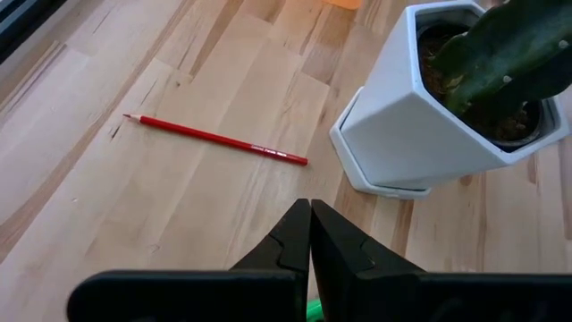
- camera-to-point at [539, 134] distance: 20 cm
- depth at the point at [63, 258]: 21 cm
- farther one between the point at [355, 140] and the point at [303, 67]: the point at [303, 67]
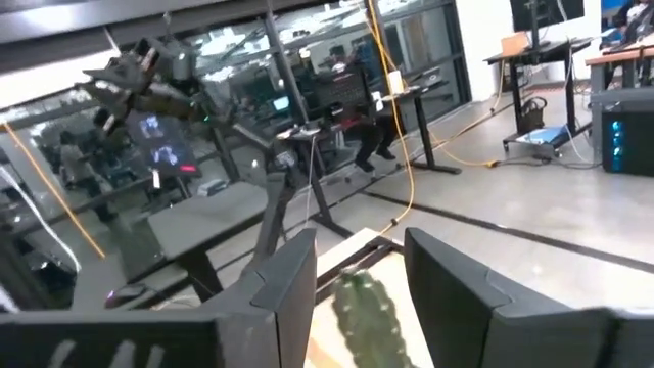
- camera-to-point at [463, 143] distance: 406 cm
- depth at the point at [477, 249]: 219 cm
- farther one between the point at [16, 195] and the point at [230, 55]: the point at [230, 55]
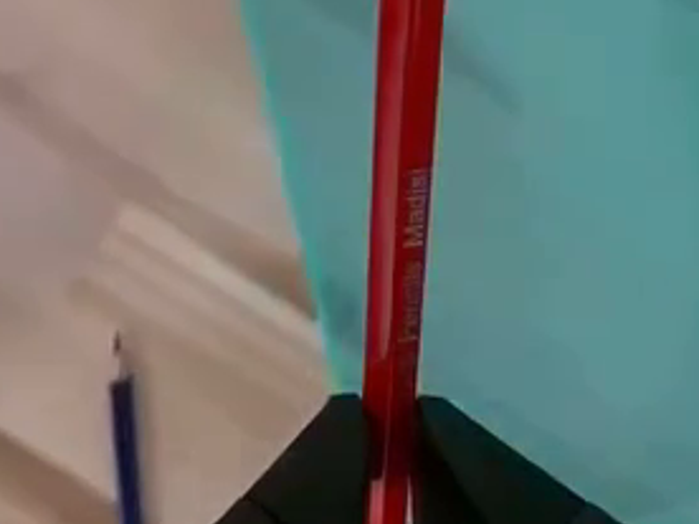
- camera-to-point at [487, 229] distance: 30 cm
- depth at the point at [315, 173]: 29 cm
